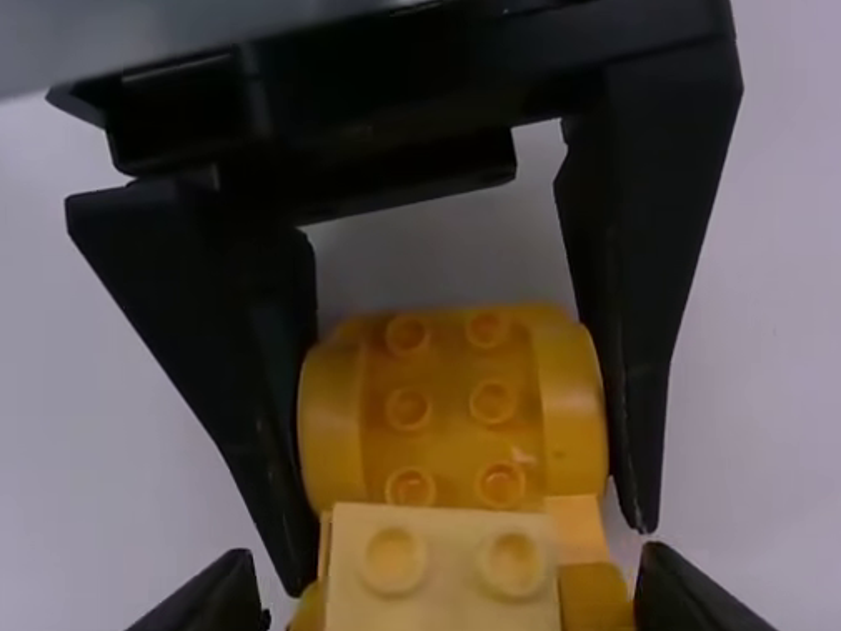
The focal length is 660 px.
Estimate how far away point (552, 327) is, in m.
0.121
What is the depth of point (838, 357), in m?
0.153
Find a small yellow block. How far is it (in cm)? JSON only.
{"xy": [440, 595], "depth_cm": 9.0}
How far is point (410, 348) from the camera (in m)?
0.119
